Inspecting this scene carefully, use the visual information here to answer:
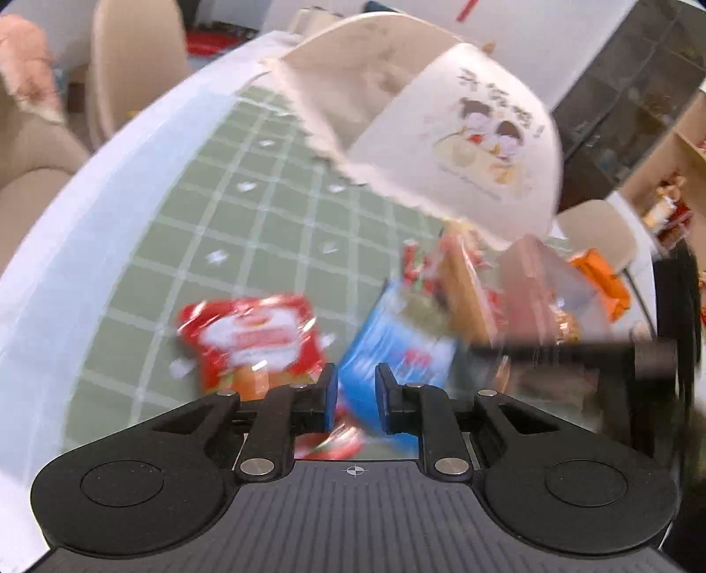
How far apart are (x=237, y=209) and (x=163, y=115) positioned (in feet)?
0.684

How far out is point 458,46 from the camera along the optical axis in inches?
15.36

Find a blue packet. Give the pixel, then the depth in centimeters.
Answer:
(397,347), 26.1 centimeters

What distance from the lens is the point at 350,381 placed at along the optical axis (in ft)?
0.748

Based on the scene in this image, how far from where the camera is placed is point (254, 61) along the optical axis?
552mm

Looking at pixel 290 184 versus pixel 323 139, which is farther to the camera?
pixel 323 139

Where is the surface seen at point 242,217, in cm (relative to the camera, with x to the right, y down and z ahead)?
(-10.5, -6.9, 29.5)

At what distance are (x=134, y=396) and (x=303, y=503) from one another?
18.2cm

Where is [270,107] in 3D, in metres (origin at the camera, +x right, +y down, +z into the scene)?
(-0.129, -0.285, 0.444)

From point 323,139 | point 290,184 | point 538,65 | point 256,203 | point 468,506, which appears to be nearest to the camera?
point 468,506

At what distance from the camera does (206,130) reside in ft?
1.151

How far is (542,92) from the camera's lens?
1563mm

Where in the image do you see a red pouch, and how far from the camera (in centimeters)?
[253, 341], 21.0 centimeters

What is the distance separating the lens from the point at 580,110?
1.416 m

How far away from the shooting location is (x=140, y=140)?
0.966 feet

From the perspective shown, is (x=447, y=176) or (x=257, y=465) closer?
(x=257, y=465)

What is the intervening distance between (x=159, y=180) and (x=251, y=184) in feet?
0.328

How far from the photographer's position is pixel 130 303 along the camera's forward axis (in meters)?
0.203

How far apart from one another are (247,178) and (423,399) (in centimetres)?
31.3
